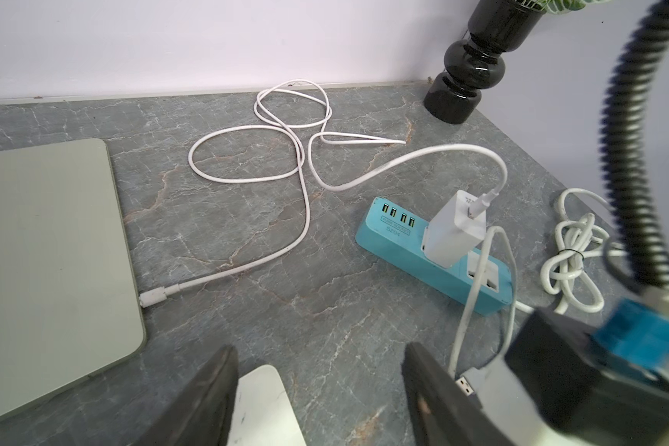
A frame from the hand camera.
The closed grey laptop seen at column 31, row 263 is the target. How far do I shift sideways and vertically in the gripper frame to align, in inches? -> The in-plane displacement from the gripper axis to the closed grey laptop seen at column 31, row 263 amounts to 8.3 inches to the left and 1.2 inches down.
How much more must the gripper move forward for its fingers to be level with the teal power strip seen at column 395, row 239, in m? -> About 0.160 meters.
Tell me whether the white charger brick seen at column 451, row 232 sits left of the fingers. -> no
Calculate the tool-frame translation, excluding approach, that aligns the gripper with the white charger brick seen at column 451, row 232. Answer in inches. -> The gripper should go 4.8 inches to the right and 1.3 inches down.
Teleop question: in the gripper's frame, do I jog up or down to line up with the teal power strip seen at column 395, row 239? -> For pointing at the teal power strip seen at column 395, row 239, the required vertical shift in the tool frame is down.
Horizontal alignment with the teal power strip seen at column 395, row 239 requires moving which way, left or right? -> From what I can see, right.
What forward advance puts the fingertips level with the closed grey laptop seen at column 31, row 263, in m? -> 0.093 meters along the approach axis.
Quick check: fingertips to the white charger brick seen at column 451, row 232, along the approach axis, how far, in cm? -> About 13.8 centimeters.
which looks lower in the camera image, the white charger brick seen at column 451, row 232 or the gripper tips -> The gripper tips are lower in the camera image.
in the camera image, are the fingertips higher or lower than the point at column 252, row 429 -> In the camera image, the fingertips appear higher than the point at column 252, row 429.
